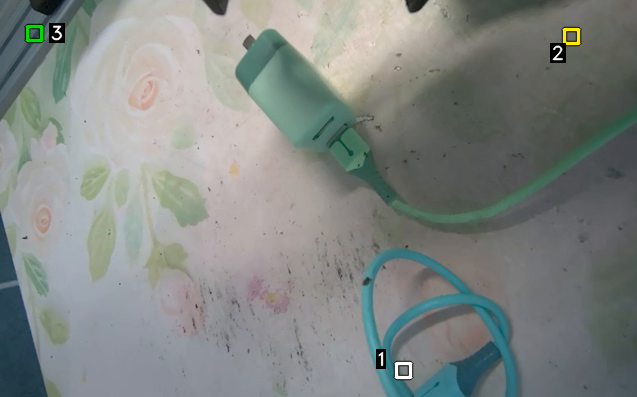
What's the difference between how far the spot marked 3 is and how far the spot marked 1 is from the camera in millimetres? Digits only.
106
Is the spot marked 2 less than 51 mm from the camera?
no
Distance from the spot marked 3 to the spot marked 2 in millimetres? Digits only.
396
